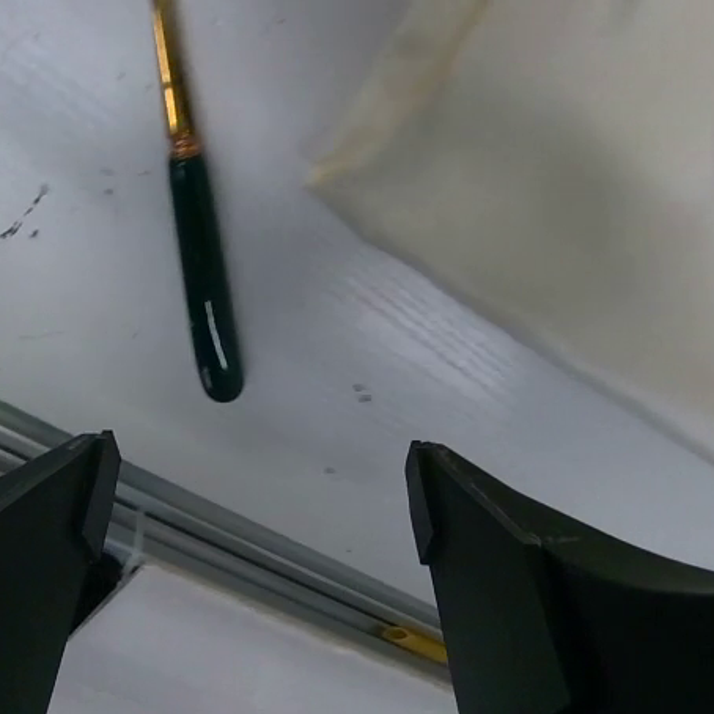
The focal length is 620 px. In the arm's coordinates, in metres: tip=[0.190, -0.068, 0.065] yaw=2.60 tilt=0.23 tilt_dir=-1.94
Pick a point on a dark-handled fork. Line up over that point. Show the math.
Dark-handled fork: pixel (206, 283)
Where the gripper would land: (272, 320)
Error right in the picture ≈ -0.019 m
Error up in the picture ≈ 0.016 m
Picture right, in the arm's axes = (cos(yaw), sin(yaw)) = (cos(2.60), sin(2.60)) = (-0.857, 0.516)
Picture up, in the arm's axes = (-sin(yaw), cos(yaw)) = (-0.516, -0.857)
Move = error right × picture right + error up × picture up = -0.019 × (-0.857, 0.516) + 0.016 × (-0.516, -0.857) = (0.008, -0.024) m
Target = tip + move = (0.190, -0.068) + (0.008, -0.024) = (0.198, -0.092) m
Length of the move = √(0.008² + (-0.024)²) = 0.025 m
Lined up to begin with (within 0.02 m)? 0.025 ≥ 0.02, so no
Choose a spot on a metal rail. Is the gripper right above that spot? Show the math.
Metal rail: pixel (253, 535)
Where the gripper would land: (272, 320)
Error right in the picture ≈ -0.010 m
Error up in the picture ≈ -0.112 m
Picture right, in the arm's axes = (cos(yaw), sin(yaw)) = (cos(2.60), sin(2.60)) = (-0.857, 0.516)
Picture up, in the arm's axes = (-sin(yaw), cos(yaw)) = (-0.516, -0.857)
Move = error right × picture right + error up × picture up = -0.010 × (-0.857, 0.516) + (-0.112) × (-0.516, -0.857) = (0.066, 0.091) m
Target = tip + move = (0.190, -0.068) + (0.066, 0.091) = (0.256, 0.023) m
Length of the move = √(0.066² + 0.091²) = 0.112 m
Lined up (within 0.02 m)? 0.112 ≥ 0.02, so no
